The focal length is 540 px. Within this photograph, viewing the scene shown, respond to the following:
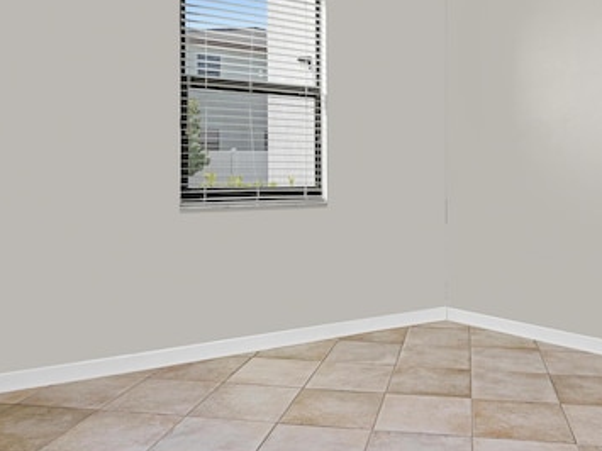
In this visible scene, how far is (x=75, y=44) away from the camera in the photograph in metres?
2.77

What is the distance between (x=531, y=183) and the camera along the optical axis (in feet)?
10.6

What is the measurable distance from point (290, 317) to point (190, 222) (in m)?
0.84

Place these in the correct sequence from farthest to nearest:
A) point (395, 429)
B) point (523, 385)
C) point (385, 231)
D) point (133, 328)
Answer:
point (385, 231)
point (133, 328)
point (523, 385)
point (395, 429)

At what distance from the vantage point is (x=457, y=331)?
357cm

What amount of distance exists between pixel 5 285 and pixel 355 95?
213cm

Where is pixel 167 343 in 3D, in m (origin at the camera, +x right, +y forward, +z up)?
(-0.68, 3.09, -0.61)

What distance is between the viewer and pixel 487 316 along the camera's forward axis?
3.58 m

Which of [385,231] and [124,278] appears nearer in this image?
[124,278]

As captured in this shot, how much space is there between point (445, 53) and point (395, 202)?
1.16m

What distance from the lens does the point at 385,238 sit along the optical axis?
145 inches

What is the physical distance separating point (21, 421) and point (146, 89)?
1.59 meters

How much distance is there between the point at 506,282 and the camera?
3440 millimetres

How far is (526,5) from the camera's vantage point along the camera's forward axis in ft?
10.4

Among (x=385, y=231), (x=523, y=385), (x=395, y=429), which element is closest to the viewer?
(x=395, y=429)

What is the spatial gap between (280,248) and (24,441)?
154 cm

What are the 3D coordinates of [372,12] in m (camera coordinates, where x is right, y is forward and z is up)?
(0.48, 3.49, 1.42)

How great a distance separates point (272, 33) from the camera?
3.29 meters

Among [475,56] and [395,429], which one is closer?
[395,429]

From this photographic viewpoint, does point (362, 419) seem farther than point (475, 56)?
No

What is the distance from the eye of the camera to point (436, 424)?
220 cm

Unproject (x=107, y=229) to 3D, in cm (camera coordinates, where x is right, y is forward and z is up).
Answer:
(-94, 292, -1)

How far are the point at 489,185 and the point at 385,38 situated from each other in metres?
1.22
